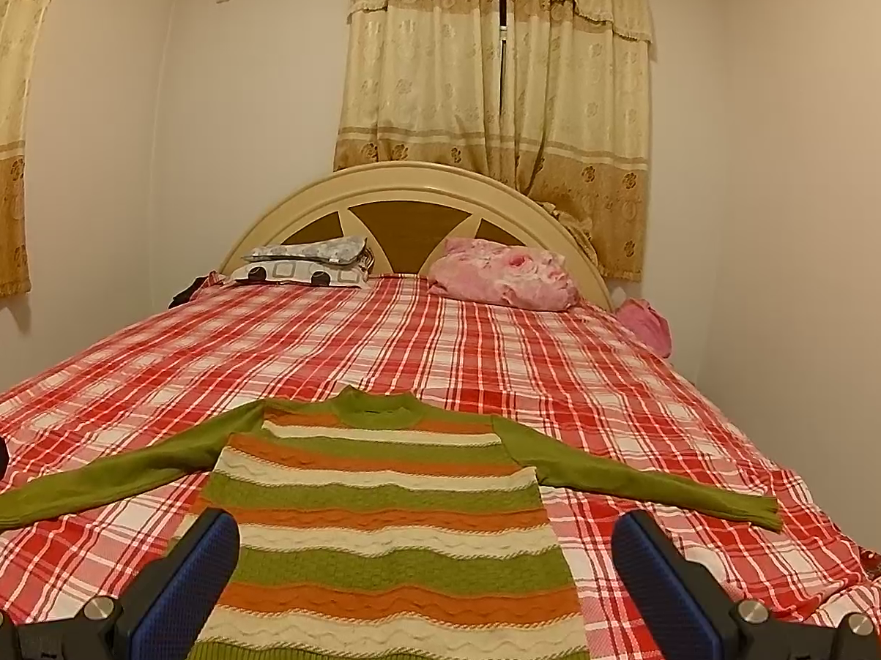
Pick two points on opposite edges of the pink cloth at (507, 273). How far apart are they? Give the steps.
Physical size: about 56.5 cm
Edges: (433, 263), (575, 284)
Size in pixels = sqrt((575 - 433)^2 + (284 - 263)^2) = 144 px
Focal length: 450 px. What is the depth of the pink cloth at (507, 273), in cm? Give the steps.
Distance from the camera = focal length * physical size / size in pixels = 450 * 56.5 / 144 = 176.6 cm
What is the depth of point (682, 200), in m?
1.824
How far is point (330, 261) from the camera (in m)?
1.751
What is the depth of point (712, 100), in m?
1.607
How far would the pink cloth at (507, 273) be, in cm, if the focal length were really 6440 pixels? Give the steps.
Distance from the camera = focal length * physical size / size in pixels = 6440 * 56.5 / 144 = 2526.8 cm
